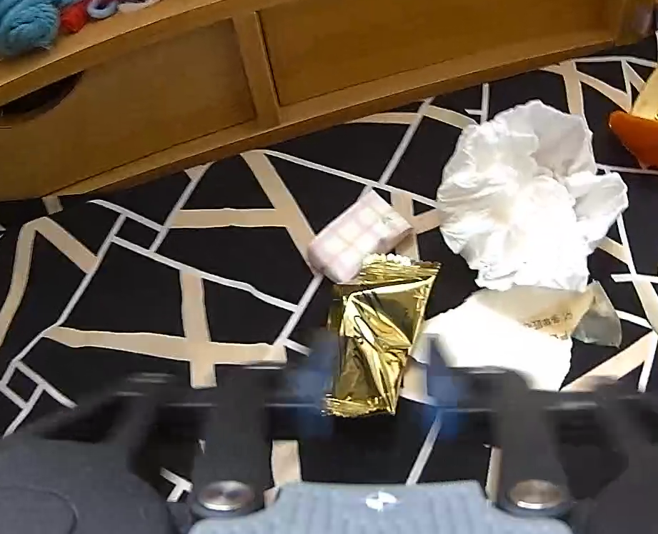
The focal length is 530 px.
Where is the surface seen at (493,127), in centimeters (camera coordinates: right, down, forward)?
(6.5, -5.5, 19.9)

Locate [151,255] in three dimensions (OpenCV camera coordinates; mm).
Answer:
(-82, -4, 237)

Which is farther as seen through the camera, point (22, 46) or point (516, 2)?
point (516, 2)

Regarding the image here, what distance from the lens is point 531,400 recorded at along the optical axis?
0.273ft

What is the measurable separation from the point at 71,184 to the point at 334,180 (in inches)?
5.84

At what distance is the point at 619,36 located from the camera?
0.921 feet

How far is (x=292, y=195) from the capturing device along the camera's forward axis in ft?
0.81

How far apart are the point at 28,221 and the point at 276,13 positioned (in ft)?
0.56

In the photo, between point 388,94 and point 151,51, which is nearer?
point 151,51

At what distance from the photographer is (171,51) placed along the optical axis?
0.752 ft

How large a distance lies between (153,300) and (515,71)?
0.766ft

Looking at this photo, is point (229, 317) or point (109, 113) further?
point (109, 113)

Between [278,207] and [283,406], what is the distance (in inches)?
6.50

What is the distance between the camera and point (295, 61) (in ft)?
0.85

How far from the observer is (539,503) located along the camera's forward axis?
0.184 feet

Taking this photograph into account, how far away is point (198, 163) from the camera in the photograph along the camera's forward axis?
273mm

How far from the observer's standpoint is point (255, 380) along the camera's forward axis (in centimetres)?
9.4
